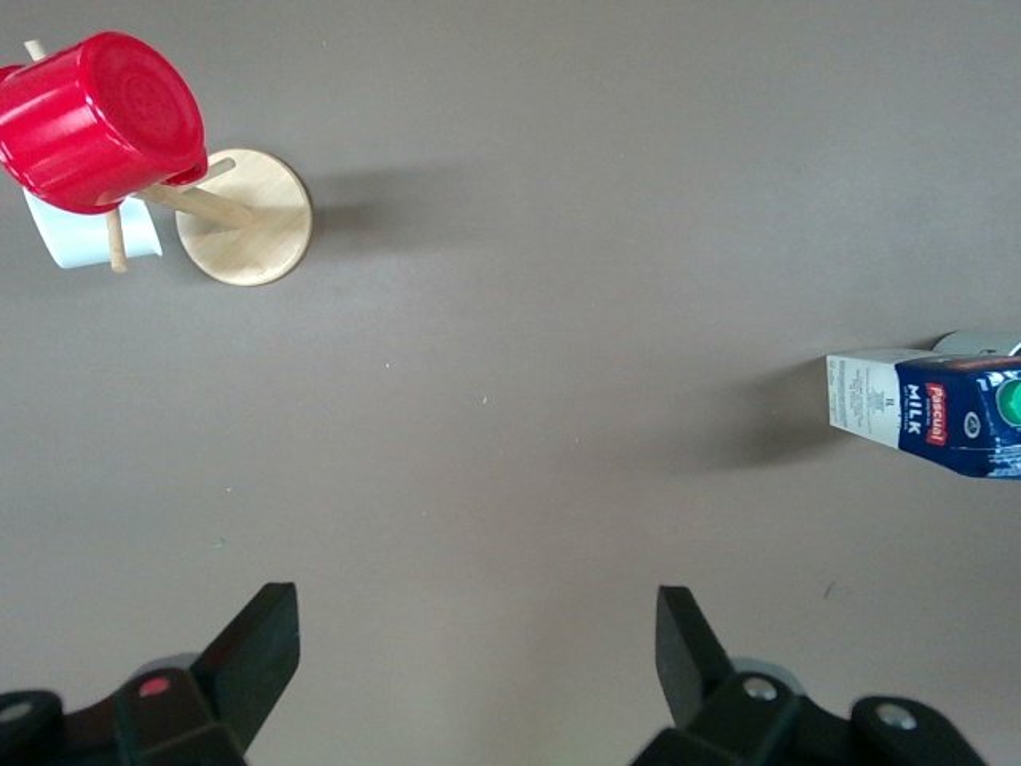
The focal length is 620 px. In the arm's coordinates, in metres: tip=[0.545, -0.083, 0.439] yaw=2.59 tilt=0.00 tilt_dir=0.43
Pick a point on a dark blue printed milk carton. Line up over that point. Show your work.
Dark blue printed milk carton: at (942, 407)
Going straight down, the gripper lands at: (507, 411)
Error right in the image ≈ 0.322 m
Error up in the image ≈ 0.016 m
Image right, in the arm's axes = (cos(yaw), sin(yaw)) = (cos(2.59), sin(2.59)) = (-0.852, 0.524)
Image up, in the arm's axes = (-sin(yaw), cos(yaw)) = (-0.524, -0.852)
Move = error right * image right + error up * image up = 0.322 * (-0.852, 0.524) + 0.016 * (-0.524, -0.852) = (-0.283, 0.155) m
Target = tip + move = (0.545, -0.083) + (-0.283, 0.155) = (0.262, 0.072) m
Distance to move = sqrt((-0.283)^2 + 0.155^2) = 0.323 m
Lined up before moving (within 0.02 m)? 0.323 >= 0.02, so no
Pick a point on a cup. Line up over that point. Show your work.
Cup: at (101, 120)
Going straight down, the gripper lands at: (507, 411)
Error right in the image ≈ -0.175 m
Error up in the image ≈ 0.177 m
Image right, in the arm's axes = (cos(yaw), sin(yaw)) = (cos(2.59), sin(2.59)) = (-0.852, 0.524)
Image up, in the arm's axes = (-sin(yaw), cos(yaw)) = (-0.524, -0.852)
Move = error right * image right + error up * image up = -0.175 * (-0.852, 0.524) + 0.177 * (-0.524, -0.852) = (0.056, -0.243) m
Target = tip + move = (0.545, -0.083) + (0.056, -0.243) = (0.601, -0.326) m
Distance to move = sqrt(0.056^2 + (-0.243)^2) = 0.249 m
Lined up before moving (within 0.02 m)? 0.249 >= 0.02, so no
